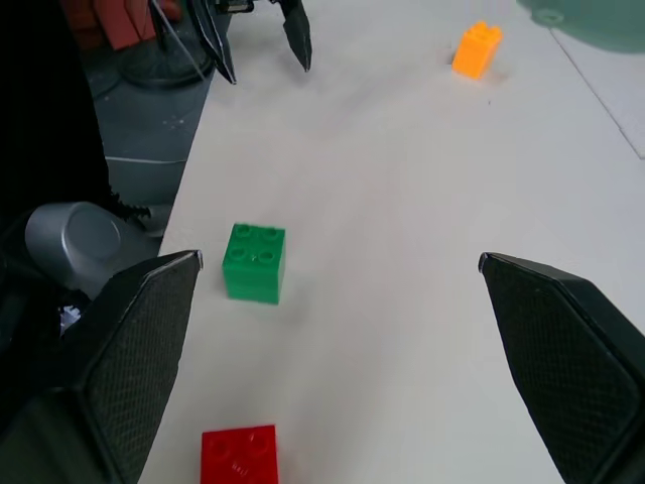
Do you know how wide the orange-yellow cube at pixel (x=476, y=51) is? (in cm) 3.9
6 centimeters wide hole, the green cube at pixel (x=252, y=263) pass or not yep
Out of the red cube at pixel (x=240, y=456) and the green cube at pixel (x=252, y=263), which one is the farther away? green cube
